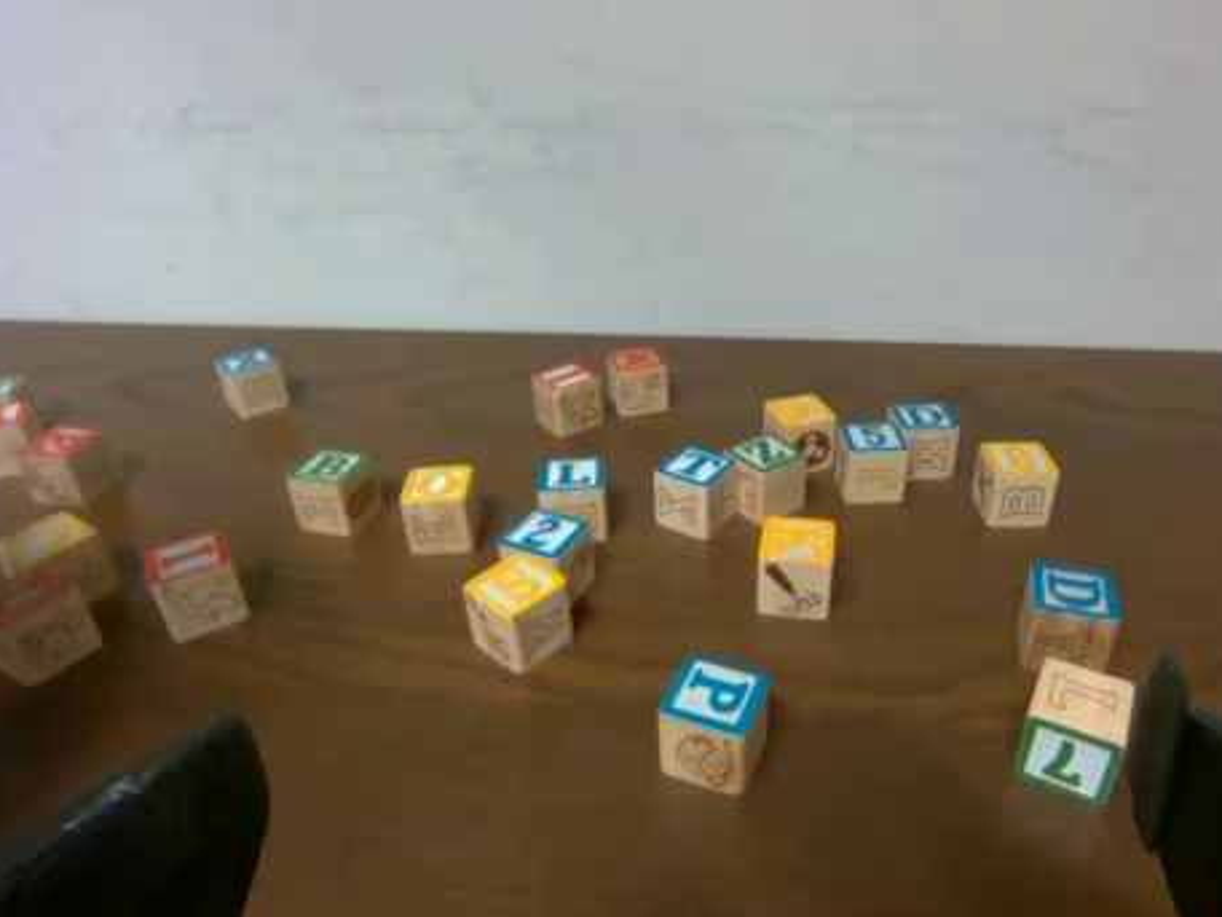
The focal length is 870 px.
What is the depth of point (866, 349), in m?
0.601
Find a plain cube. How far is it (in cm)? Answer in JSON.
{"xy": [1067, 615], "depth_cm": 31.9}
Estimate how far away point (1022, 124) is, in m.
0.533
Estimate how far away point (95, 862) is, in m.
0.068
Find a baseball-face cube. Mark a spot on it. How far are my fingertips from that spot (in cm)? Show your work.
Where the fingertips would meet: at (691, 798), depth ≈ 9.5 cm
Baseball-face cube: at (515, 593), depth ≈ 33.2 cm
Forward = object depth - fingertip depth = 33.2 - 9.5 = 23.7 cm
Right of the fingertips ≈ -6.7 cm
Down from the fingertips ≈ 0.9 cm
Straight-line distance = √(forward² + right² + down²) = √(23.7² + (-6.7)² + 0.9²) = 24.6 cm
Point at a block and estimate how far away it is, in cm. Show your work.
Pixel: (711, 722)
Edge pixels: (693, 780), (731, 666)
Span in pixels = √((731 - 693)² + (780 - 666)²) = 120 px
Physical span ≈ 4.0 cm
Distance = focal length × physical span / span in pixels = 870 × 4.0 / 120 = 29.0 cm
